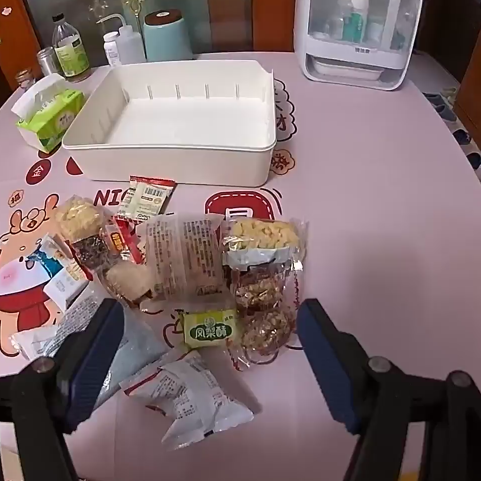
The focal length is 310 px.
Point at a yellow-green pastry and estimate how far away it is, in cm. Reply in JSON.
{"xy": [209, 328], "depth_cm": 32.1}
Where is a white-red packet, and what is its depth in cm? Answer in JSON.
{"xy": [194, 401], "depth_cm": 24.4}
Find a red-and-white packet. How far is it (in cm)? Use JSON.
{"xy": [149, 198], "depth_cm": 43.5}
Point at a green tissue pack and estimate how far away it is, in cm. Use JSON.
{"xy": [49, 118], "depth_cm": 50.3}
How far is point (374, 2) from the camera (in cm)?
43.6
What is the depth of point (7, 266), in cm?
40.4
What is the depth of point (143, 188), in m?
0.442
